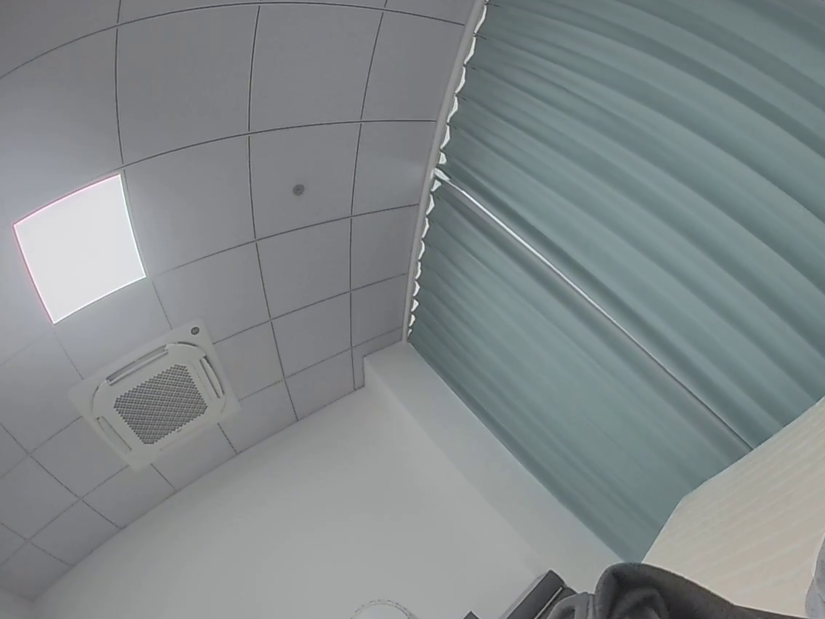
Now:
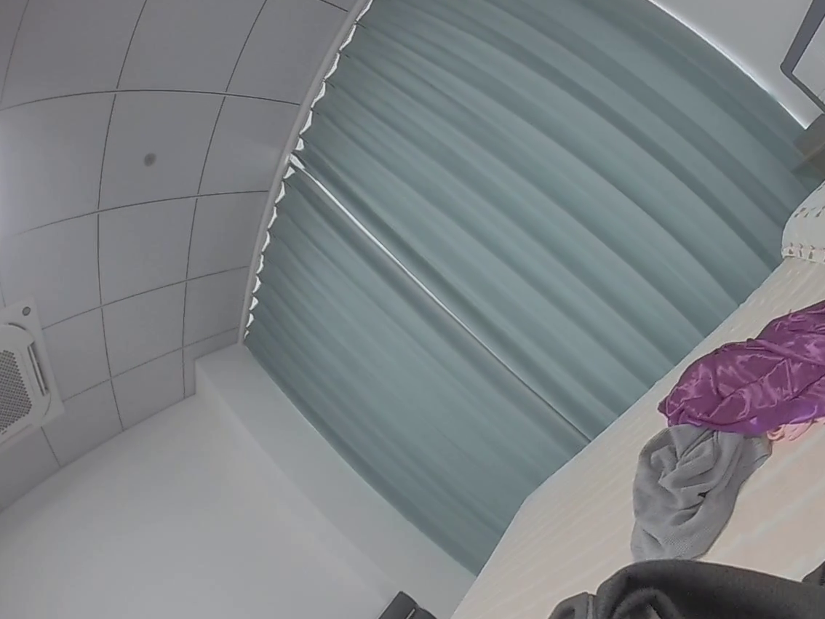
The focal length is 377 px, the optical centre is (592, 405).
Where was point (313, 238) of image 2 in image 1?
[467, 245]
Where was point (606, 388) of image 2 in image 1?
[767, 394]
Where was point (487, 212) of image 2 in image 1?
[640, 215]
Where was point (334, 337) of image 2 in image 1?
[494, 336]
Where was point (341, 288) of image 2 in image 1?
[499, 292]
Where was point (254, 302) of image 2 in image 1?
[415, 305]
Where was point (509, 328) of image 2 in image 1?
[668, 330]
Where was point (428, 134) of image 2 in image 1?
[570, 140]
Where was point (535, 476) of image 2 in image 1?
[689, 474]
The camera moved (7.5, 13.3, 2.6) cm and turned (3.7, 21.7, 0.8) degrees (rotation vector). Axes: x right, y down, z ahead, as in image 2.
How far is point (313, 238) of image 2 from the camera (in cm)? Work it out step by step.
Same point in image 1: (467, 245)
Lens distortion: too large to triangulate
Depth by eye ~ 187.4 cm
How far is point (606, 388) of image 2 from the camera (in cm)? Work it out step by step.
Same point in image 1: (767, 394)
Lens distortion: too large to triangulate
Depth by eye ~ 183.1 cm
